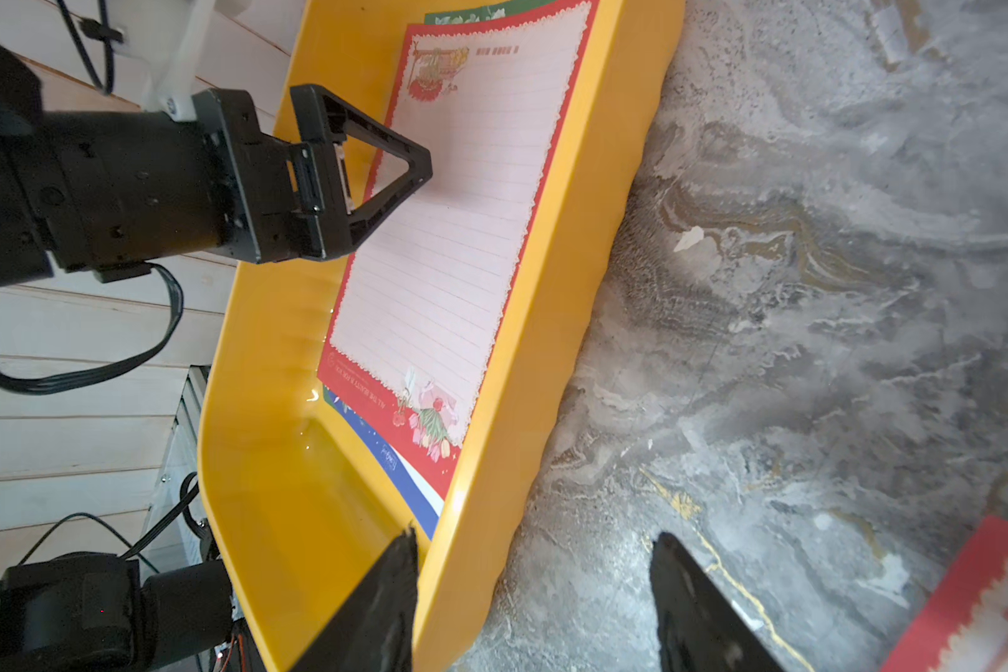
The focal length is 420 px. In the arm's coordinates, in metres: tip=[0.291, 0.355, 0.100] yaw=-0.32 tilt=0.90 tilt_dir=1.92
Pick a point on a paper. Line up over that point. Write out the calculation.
Paper: pixel (487, 78)
Spot straight below the gripper: (673, 501)
Gap right in the image ≈ -0.092 m
Gap up in the image ≈ 0.207 m
Image right, in the arm's axes = (cos(yaw), sin(yaw)) = (cos(-0.32), sin(-0.32)) = (0.949, -0.315)
Image up, in the arm's axes = (-sin(yaw), cos(yaw)) = (0.315, 0.949)
Move = gap right × image right + gap up × image up = -0.092 × (0.949, -0.315) + 0.207 × (0.315, 0.949) = (-0.022, 0.225) m
Goal = tip + move = (0.291, 0.355) + (-0.022, 0.225) = (0.269, 0.580) m
Length of the move = √((-0.022)² + 0.225²) = 0.226 m
Lined up before moving (within 0.02 m)? 0.226 ≥ 0.02, so no
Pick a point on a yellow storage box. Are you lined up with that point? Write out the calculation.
Yellow storage box: pixel (308, 509)
Spot straight below the gripper: (673, 501)
Gap right in the image ≈ -0.229 m
Gap up in the image ≈ -0.028 m
Image right, in the arm's axes = (cos(yaw), sin(yaw)) = (cos(-0.32), sin(-0.32)) = (0.949, -0.315)
Image up, in the arm's axes = (-sin(yaw), cos(yaw)) = (0.315, 0.949)
Move = gap right × image right + gap up × image up = -0.229 × (0.949, -0.315) + (-0.028) × (0.315, 0.949) = (-0.226, 0.046) m
Goal = tip + move = (0.291, 0.355) + (-0.226, 0.046) = (0.065, 0.401) m
Length of the move = √((-0.226)² + 0.046²) = 0.231 m
Lined up (within 0.02 m)? 0.231 ≥ 0.02, so no
